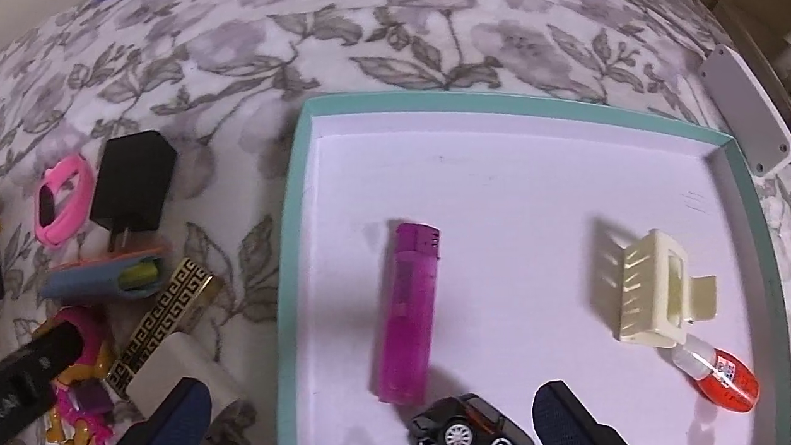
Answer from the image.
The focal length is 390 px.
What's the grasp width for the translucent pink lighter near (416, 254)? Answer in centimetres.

2.0 centimetres

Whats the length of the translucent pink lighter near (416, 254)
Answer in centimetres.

8.0 centimetres

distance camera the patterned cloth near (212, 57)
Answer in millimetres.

233 millimetres

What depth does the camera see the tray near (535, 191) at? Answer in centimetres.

19.1 centimetres

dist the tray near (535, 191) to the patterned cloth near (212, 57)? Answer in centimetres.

23.3 centimetres

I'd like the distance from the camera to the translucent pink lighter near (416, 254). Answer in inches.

6.8 inches

